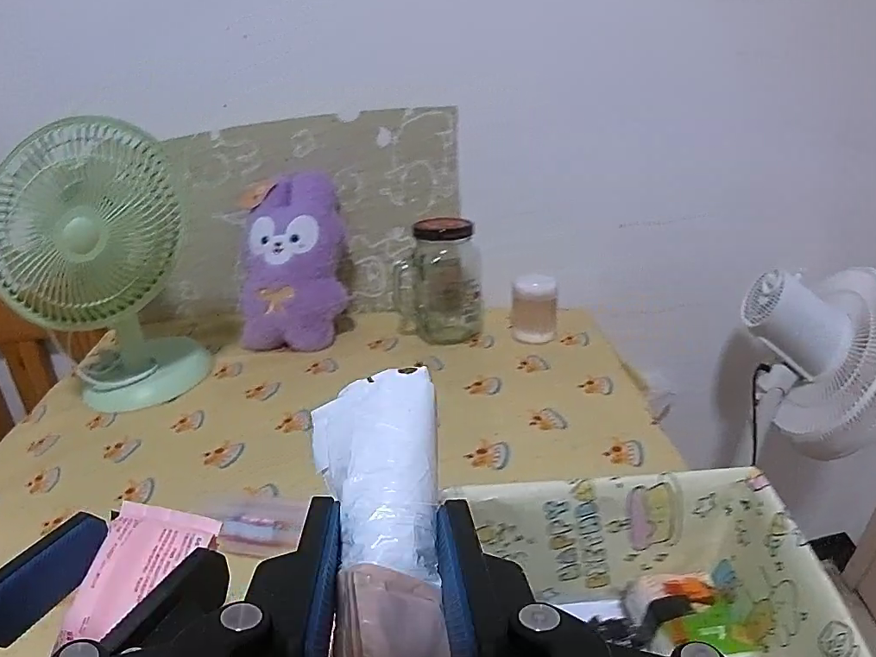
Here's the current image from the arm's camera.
Prompt: How wide do my fingers need to spread to hold the purple plush toy, in centimeters? Answer in JSON.
Response: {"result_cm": 11.7}

Prompt: Could you figure out which of the green fan at (81, 217) and the white fan at (844, 338) is farther away? Answer in JSON.
Response: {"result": "white fan"}

Prompt: Give me the direct distance from the green fan at (81, 217) to the white fan at (844, 338). (Unit: centimeters) Answer in JSON.
Response: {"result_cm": 91.5}

